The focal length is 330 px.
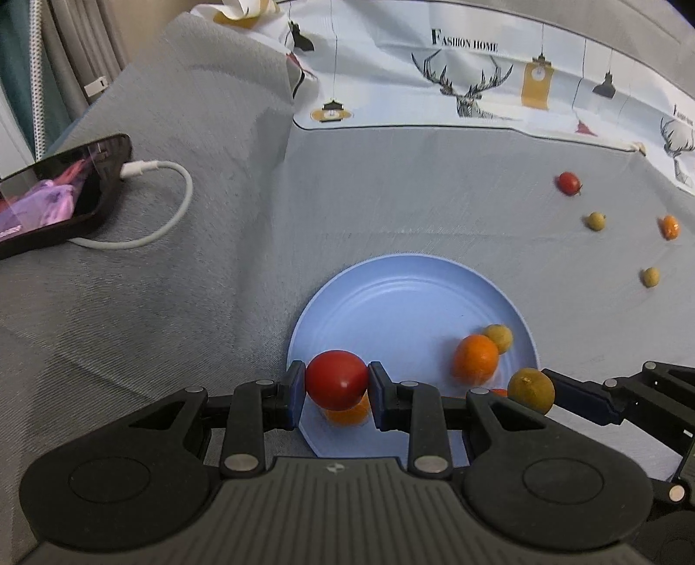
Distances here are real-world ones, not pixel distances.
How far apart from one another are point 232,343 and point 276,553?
0.623 feet

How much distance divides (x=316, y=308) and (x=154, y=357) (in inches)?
4.94

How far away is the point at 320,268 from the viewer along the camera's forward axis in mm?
288

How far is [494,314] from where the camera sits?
0.820ft

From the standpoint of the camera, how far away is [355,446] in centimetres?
20.8

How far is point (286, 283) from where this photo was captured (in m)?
0.274

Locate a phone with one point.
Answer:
(57,196)

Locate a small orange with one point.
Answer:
[669, 227]

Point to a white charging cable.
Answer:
(190,191)

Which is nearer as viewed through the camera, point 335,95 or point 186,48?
point 186,48

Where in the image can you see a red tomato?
(337, 380)

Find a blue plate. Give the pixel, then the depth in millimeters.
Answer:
(391,296), 266 millimeters

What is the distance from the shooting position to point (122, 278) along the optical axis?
0.142 m

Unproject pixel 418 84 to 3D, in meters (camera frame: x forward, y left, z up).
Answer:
(0.456, -0.136, 0.350)

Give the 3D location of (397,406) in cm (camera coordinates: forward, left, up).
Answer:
(10.1, -1.9, -3.8)

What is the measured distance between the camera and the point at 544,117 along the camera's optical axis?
0.435 m

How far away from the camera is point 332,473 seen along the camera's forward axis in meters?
0.058

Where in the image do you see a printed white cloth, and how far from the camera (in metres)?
(478,83), 0.443 metres

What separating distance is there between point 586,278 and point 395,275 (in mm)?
230

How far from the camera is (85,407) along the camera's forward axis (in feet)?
0.353

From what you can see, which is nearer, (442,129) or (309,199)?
(309,199)

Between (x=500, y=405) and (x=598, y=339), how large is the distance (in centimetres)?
27.2

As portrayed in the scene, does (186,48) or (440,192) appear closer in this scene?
(186,48)
